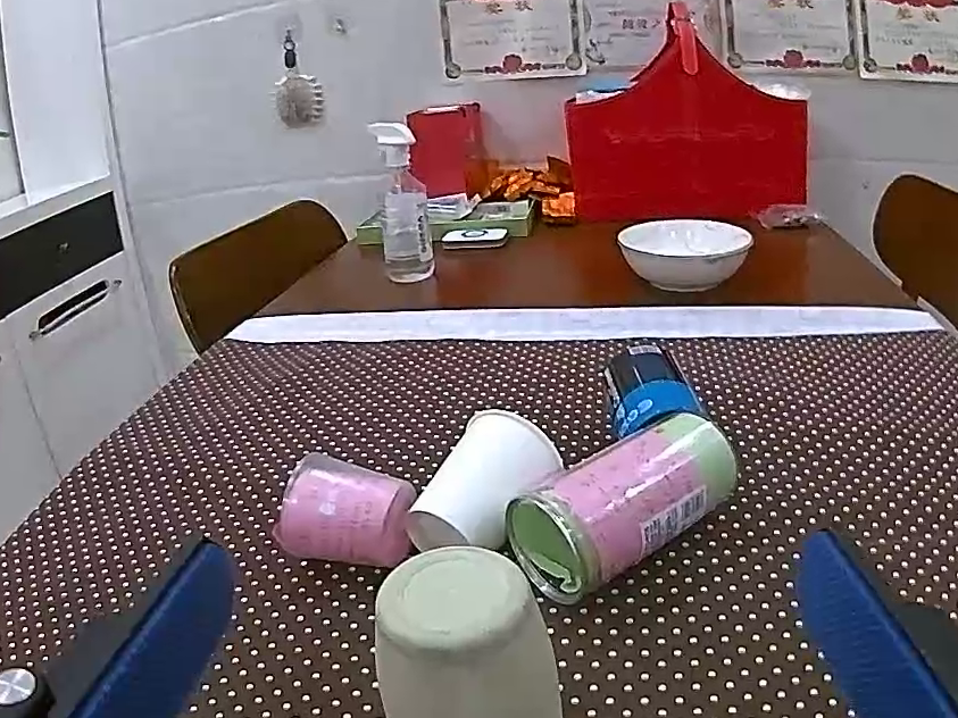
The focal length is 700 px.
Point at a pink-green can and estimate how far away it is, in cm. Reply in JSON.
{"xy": [621, 508], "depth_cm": 36.8}
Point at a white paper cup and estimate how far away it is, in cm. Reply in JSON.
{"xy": [484, 482], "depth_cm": 40.9}
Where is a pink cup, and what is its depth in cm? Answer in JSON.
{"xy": [344, 510], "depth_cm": 39.8}
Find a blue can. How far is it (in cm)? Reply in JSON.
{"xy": [649, 394], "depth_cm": 47.1}
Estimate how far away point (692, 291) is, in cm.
82.8
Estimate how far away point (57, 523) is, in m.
0.462
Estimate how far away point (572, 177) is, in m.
1.268
